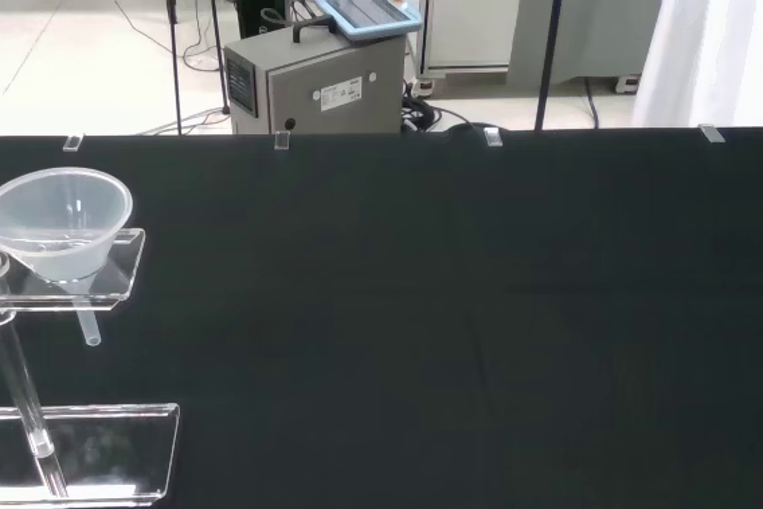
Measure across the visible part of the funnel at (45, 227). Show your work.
Actual span ≈ 7.2 cm
Endpoints: (26, 266), (77, 168)
Apparent span = √((77 - 26)² + (266 - 168)²) = 110 px
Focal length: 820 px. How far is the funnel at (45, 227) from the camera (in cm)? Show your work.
Depth = focal length × actual span / apparent span = 820 × 7.2 / 110 = 53.7 cm
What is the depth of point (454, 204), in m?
0.918
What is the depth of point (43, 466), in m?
0.627
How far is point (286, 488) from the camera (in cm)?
61.5
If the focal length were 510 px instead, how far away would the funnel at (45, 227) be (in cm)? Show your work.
Depth = focal length × actual span / apparent span = 510 × 7.2 / 110 = 33.4 cm
